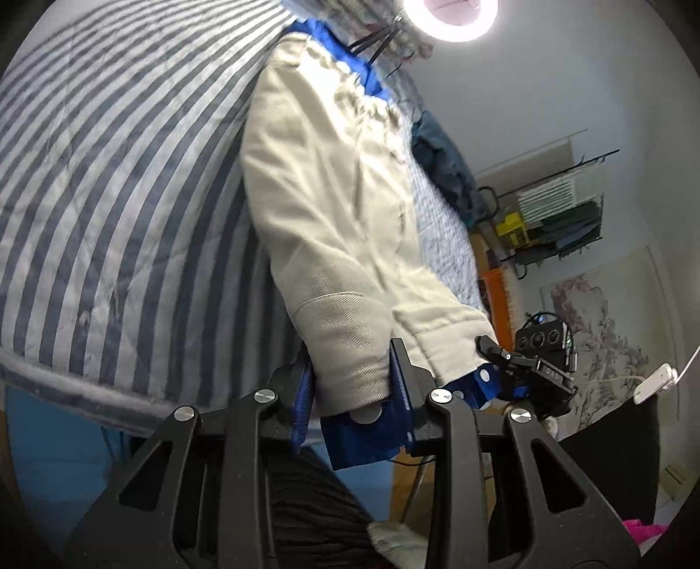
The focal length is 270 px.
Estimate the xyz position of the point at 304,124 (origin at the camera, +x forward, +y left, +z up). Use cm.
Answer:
(20.8, 4.1, 13.5)

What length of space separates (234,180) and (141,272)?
0.109 meters

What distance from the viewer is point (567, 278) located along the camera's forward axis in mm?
2801

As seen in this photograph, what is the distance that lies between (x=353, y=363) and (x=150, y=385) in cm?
13.2

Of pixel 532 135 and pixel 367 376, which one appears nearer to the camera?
pixel 367 376

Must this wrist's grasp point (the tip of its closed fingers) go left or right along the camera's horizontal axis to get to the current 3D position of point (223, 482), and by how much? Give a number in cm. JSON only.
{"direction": "left", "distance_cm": 2.9}

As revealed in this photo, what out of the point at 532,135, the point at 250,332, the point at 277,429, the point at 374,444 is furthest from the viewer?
the point at 532,135

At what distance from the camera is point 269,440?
63 mm

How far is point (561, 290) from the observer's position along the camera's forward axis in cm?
284.5

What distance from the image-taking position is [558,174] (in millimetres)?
1687

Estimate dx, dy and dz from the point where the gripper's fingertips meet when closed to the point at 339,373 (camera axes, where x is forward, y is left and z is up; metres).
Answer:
(-0.030, 0.004, -0.002)

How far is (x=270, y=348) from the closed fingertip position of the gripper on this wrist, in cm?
9.4

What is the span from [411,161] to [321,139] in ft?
1.275

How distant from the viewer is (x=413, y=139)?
62.5 cm

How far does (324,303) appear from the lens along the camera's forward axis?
0.367 feet

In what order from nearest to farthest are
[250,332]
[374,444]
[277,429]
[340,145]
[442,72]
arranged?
[277,429], [374,444], [250,332], [340,145], [442,72]

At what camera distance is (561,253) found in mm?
2226

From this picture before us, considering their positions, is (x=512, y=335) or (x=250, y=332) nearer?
(x=250, y=332)

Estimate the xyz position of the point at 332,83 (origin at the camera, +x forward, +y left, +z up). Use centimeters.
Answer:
(31.6, 2.6, 28.4)

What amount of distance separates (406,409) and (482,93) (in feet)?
7.509

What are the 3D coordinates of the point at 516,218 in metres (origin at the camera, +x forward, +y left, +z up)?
(2.237, -1.633, 0.586)

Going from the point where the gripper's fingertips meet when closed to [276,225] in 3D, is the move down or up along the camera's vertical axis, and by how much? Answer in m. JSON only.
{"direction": "up", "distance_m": 0.064}

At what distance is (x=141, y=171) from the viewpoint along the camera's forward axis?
14.0cm

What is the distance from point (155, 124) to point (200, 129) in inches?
1.76

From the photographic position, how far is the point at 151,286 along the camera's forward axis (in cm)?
14.0

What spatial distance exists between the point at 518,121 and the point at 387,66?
156.4 centimetres

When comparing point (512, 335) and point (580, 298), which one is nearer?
point (512, 335)
